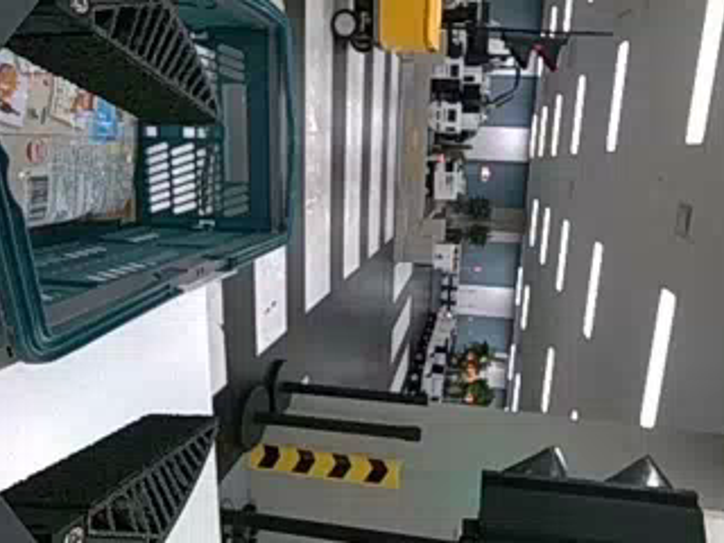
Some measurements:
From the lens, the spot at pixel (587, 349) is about 6.17 metres away.
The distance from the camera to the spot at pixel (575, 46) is 8.21 metres.
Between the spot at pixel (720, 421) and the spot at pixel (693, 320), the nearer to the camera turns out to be the spot at pixel (720, 421).
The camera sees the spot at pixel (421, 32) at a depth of 3.25 metres.
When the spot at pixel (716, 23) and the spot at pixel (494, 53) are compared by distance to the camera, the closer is the spot at pixel (716, 23).
